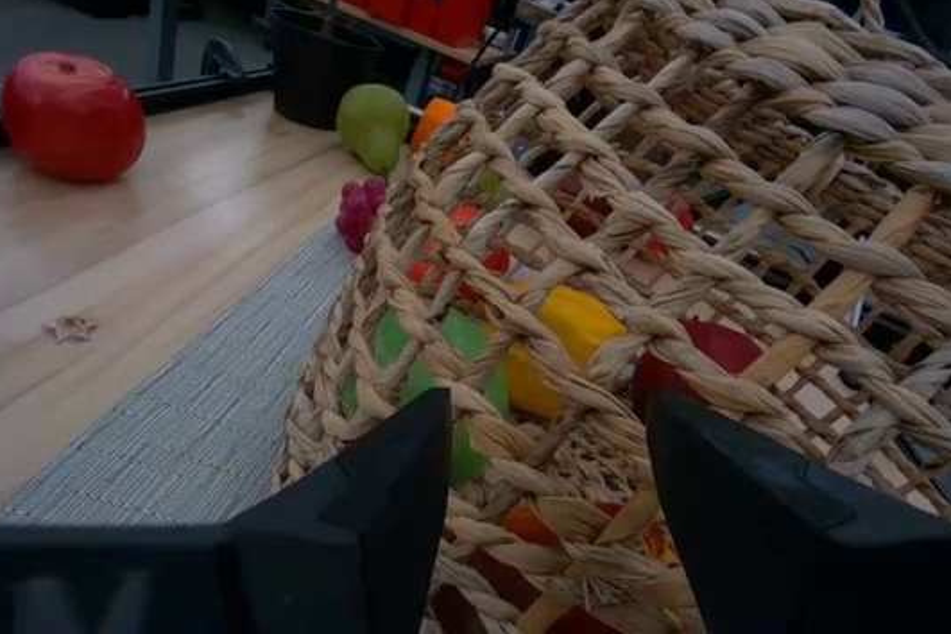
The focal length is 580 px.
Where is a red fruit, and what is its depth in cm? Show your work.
Location: (72, 108)
Endpoints: (64, 178), (81, 57)
Span in pixels = sqrt((81 - 64)**2 + (178 - 57)**2) = 122 px
Physical span ~ 8.1 cm
Depth = focal length * physical span / span in pixels = 580 * 8.1 / 122 = 38.5 cm
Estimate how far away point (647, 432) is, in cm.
10.7
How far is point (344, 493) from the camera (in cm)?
6.6
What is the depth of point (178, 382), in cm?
28.2
